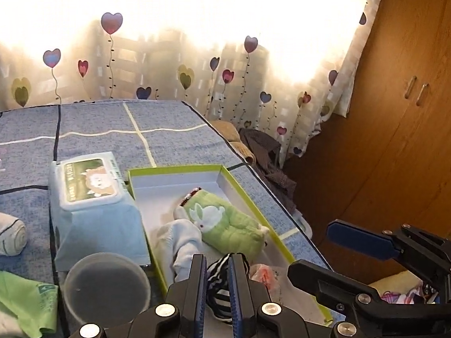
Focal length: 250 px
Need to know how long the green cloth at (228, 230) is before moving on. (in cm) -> 10.6 cm
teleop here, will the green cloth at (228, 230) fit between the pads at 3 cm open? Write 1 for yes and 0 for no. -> 0
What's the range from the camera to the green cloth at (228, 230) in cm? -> 29.1 cm
